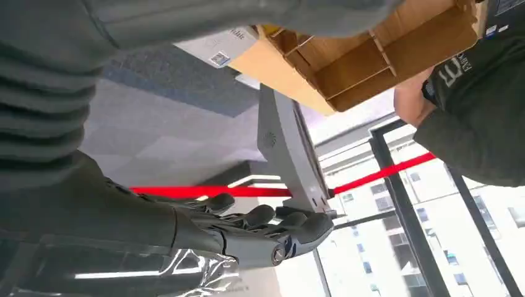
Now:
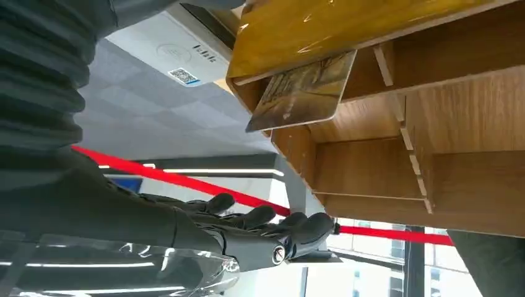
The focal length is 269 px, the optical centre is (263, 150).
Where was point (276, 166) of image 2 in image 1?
[252, 172]
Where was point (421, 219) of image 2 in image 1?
[392, 82]
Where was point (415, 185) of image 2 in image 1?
[381, 62]
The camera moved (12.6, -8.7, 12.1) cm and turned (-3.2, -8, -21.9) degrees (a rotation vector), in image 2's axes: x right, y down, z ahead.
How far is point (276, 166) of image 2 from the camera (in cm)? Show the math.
In image 1: (252, 172)
Lens distortion: small
Corrected for the turn = (252, 172) rotated by (3.2, 8, 21.9) degrees = (284, 159)
Shift in x = 284 - 276 = 8 px, too small to triangulate
Estimated depth ~ 338.7 cm
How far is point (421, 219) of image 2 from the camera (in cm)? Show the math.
In image 1: (392, 82)
Lens distortion: small
Corrected for the turn = (392, 82) rotated by (3.2, 8, 21.9) degrees = (464, 126)
Shift in y = 126 - 219 = -93 px
Pixels from centre = 126 - 150 = -24 px
Depth = (focal length * move down - pixels from centre * move ahead) / shift = (269 * (-8.7) - (-24) * 12.1) / (-93) = (-2340.3 - (-290.4)) / (-93) = -2049.9 / (-93) = 22.0 cm
